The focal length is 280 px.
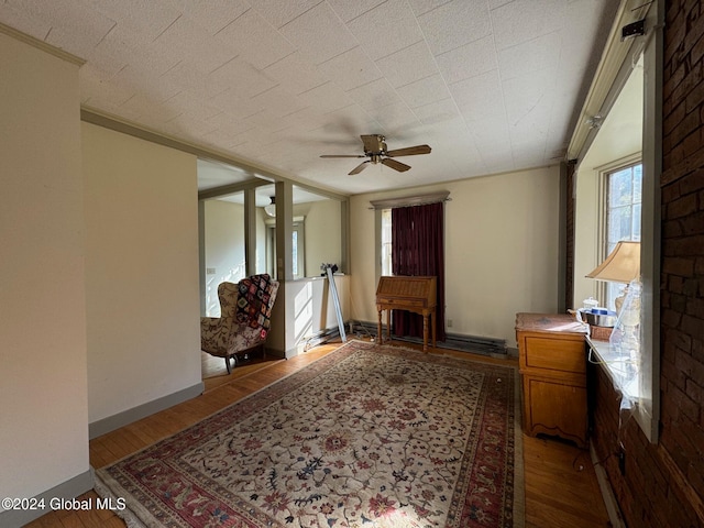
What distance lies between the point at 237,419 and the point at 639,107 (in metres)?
3.55

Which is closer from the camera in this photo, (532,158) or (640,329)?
(640,329)

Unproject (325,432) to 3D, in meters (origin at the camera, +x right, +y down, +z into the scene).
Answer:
(-0.20, 1.28, 2.10)

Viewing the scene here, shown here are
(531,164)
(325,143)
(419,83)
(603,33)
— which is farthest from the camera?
(531,164)

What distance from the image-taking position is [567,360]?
199cm

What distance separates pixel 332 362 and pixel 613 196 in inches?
133

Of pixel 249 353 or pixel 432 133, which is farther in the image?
pixel 249 353

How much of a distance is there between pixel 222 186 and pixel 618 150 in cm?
475

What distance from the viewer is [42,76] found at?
1486 millimetres

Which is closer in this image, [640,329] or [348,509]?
[640,329]

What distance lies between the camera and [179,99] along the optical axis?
1.96 meters

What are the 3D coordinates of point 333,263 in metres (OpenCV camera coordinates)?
(-0.36, -0.01, 5.46)

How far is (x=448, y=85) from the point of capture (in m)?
1.83

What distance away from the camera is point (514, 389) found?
275cm

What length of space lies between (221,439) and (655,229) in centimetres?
270

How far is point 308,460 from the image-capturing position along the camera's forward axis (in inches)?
71.5

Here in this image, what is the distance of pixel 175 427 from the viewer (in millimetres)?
2223

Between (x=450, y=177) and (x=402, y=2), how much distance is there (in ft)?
9.62

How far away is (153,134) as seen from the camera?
2410 mm

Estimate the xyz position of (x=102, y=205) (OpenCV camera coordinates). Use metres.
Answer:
(-1.90, -0.45, 2.12)

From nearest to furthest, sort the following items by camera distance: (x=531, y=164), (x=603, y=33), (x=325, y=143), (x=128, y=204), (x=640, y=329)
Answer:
(x=640, y=329), (x=603, y=33), (x=128, y=204), (x=325, y=143), (x=531, y=164)

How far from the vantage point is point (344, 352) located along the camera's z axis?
13.0 feet

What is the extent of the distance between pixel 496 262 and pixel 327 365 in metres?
2.67
